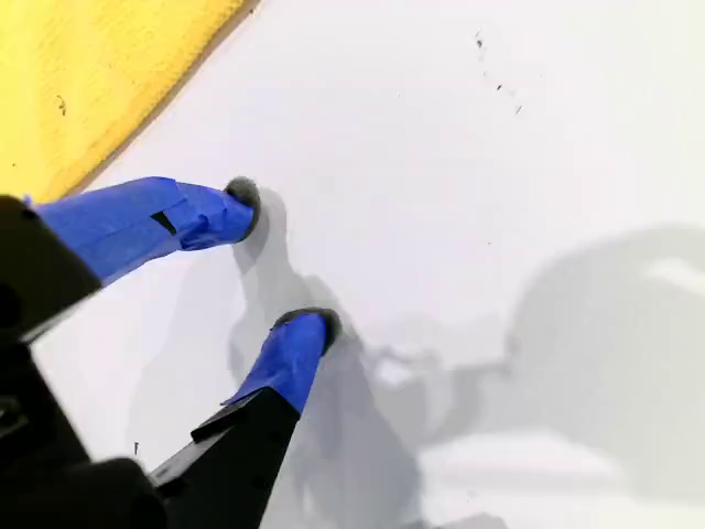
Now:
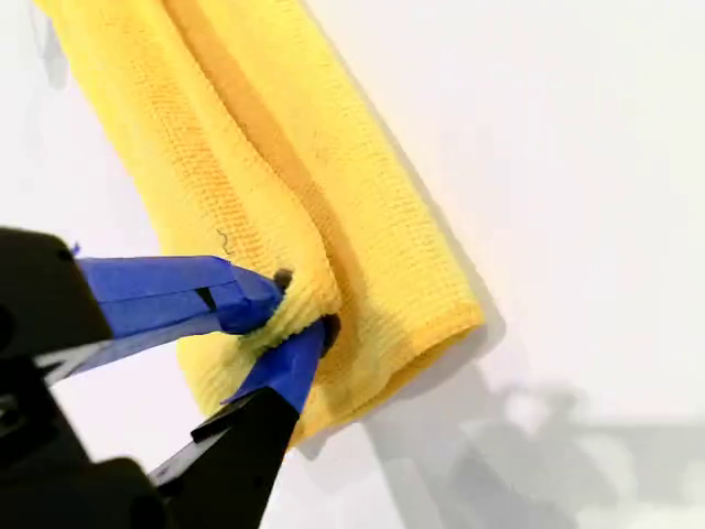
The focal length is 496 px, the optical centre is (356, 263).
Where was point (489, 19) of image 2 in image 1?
out of view
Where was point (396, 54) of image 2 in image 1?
out of view
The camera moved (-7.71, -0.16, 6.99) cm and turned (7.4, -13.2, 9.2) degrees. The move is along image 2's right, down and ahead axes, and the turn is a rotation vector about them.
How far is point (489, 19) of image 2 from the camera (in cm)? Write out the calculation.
Match in image 1: out of view, so can't triangulate
Estimated depth ≈ 15.1 cm
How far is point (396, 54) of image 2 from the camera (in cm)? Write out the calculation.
Match in image 1: out of view, so can't triangulate
Estimated depth ≈ 16.7 cm
